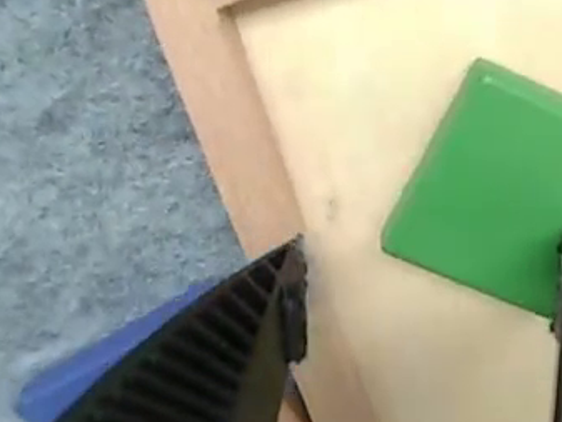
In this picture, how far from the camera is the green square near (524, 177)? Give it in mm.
approx. 113 millimetres
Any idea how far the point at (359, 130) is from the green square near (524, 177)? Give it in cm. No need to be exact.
approx. 3 centimetres
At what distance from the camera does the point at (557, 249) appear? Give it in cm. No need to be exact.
approx. 12 centimetres
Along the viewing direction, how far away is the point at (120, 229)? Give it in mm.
approx. 138 millimetres
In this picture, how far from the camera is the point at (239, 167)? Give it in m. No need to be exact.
approx. 0.12 metres
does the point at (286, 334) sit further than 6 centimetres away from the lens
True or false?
true
